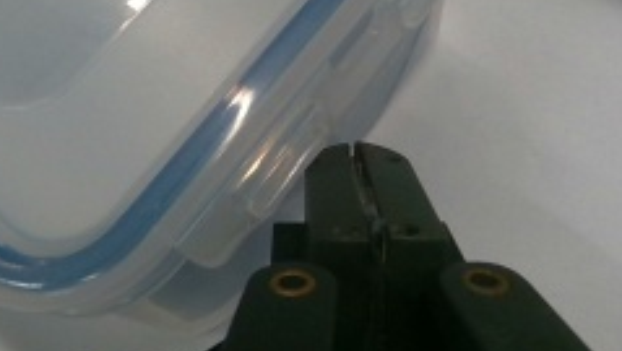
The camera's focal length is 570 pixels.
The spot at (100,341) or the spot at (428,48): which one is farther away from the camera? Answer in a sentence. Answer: The more distant is the spot at (428,48).
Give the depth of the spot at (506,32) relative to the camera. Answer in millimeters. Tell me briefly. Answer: Roughly 163 mm from the viewpoint.
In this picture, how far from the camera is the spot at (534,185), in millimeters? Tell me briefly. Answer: Roughly 144 mm from the viewpoint.
